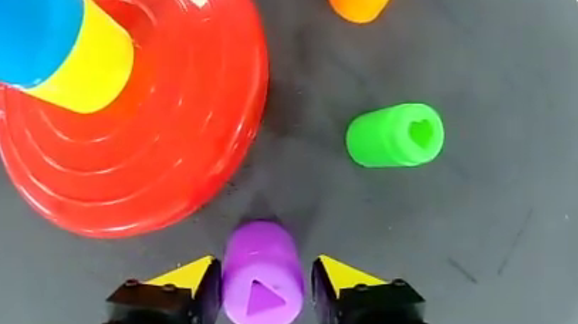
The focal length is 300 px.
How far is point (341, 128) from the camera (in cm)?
15.4
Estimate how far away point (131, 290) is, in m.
0.075
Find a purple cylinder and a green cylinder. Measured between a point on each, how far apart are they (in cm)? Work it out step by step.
Purple cylinder: at (262, 269), depth: about 9.9 cm
Green cylinder: at (401, 134), depth: about 10.3 cm
Offset in the image plane: about 6.9 cm
Depth offset = 10.3 - 9.9 = 0.4 cm
Straight-line distance = sqrt(offset in the image plane^2 + depth offset^2) = sqrt(6.9^2 + 0.4^2) = 6.9 cm
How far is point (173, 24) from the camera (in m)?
0.124
